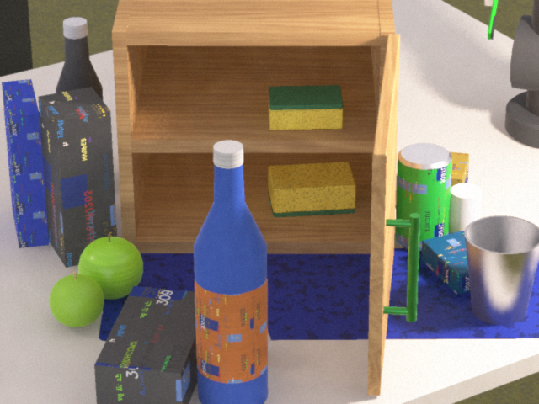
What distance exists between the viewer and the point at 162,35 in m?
2.140

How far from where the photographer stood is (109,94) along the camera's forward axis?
8.806 feet

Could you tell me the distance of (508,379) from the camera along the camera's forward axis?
2.073m

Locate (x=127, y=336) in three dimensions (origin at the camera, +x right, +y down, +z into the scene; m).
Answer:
(-0.153, 0.145, 2.002)

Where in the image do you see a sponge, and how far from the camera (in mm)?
[305,108], 2210 mm

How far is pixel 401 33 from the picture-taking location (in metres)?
2.874

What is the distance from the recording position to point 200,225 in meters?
2.305

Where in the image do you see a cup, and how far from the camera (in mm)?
(501, 267), 2080 mm

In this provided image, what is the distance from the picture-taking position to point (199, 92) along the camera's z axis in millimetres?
2322

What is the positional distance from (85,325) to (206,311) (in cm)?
24.3

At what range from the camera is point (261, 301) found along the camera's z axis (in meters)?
1.931

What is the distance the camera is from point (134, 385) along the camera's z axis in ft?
6.423

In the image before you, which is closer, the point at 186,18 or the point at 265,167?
the point at 186,18

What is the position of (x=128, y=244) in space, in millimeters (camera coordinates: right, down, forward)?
(-165, 50, 2168)

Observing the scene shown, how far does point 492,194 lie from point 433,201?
195 millimetres

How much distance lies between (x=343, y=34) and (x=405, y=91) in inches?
22.23

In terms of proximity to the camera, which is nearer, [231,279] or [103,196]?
[231,279]

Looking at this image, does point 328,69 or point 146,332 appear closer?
point 146,332

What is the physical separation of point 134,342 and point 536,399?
146.7 centimetres
